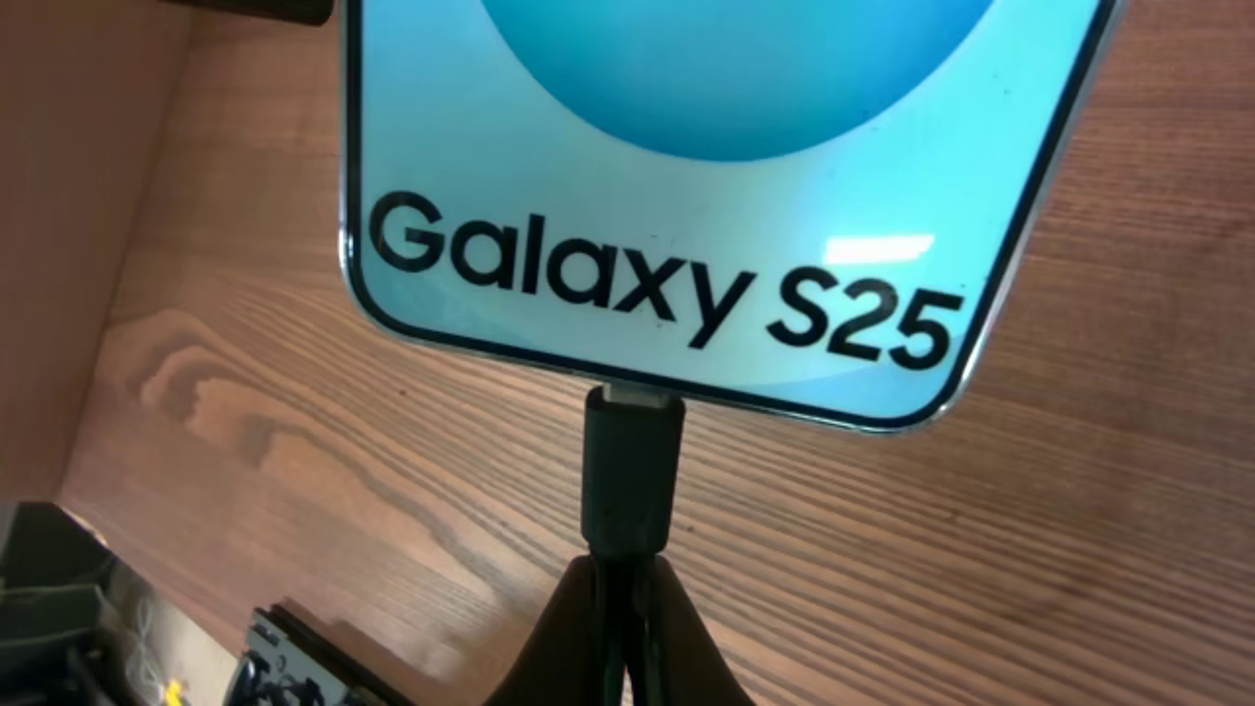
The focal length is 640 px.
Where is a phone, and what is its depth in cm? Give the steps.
Location: (695, 195)
Endpoints: (344, 215), (1034, 215)
Apparent size = 1034 - 344 = 690 px
True size ≈ 7.0 cm
Depth = focal length · true size / apparent size = 640 · 7.0 / 690 = 6.5 cm
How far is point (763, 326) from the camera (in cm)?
6.8
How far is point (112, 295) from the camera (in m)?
0.684
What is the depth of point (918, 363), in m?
0.067
